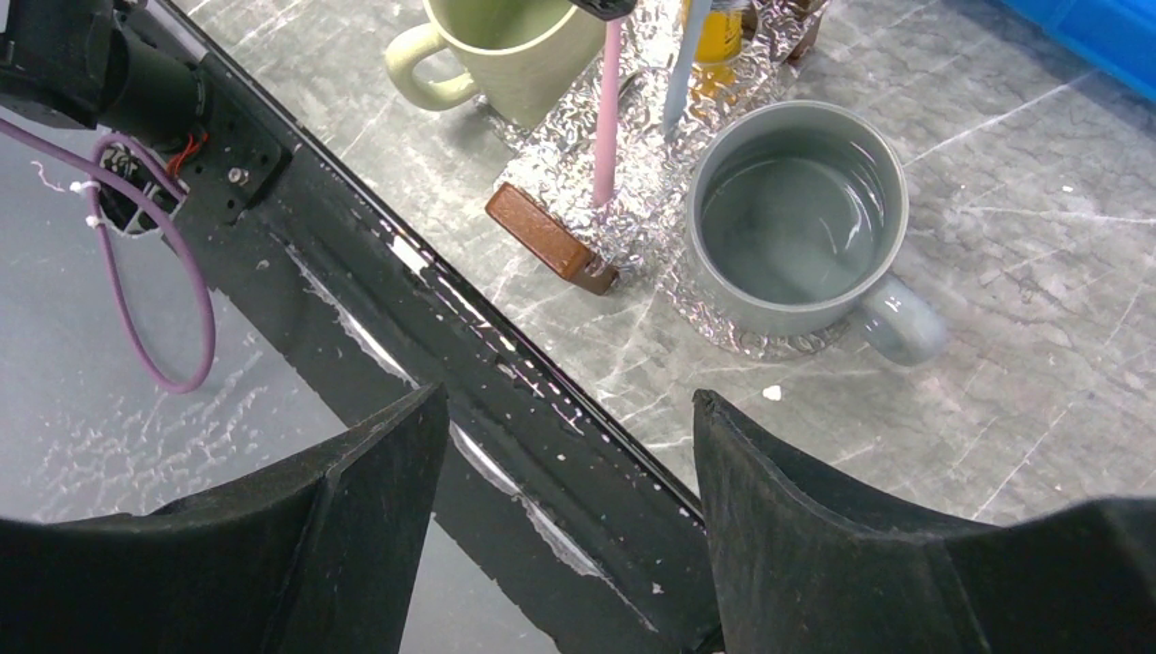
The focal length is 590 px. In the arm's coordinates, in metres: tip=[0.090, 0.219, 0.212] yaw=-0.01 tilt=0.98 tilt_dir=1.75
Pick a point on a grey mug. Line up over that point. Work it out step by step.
Grey mug: pixel (796, 184)
Going straight down, the gripper lands at: (675, 383)
Error right in the picture: about 0.068 m
Error up in the picture: about 0.107 m
Picture right, in the arm's axes = (cos(yaw), sin(yaw)) = (cos(-0.01), sin(-0.01)) = (1.000, -0.010)
Picture up, in the arm's axes = (-sin(yaw), cos(yaw)) = (0.010, 1.000)
Move = error right * picture right + error up * picture up = 0.068 * (1.000, -0.010) + 0.107 * (0.010, 1.000) = (0.069, 0.106) m
Target = tip + move = (0.090, 0.219) + (0.069, 0.106) = (0.159, 0.325) m
Distance to move = sqrt(0.069^2 + 0.106^2) = 0.126 m
Already lined up (within 0.02 m)? 0.126 >= 0.02, so no
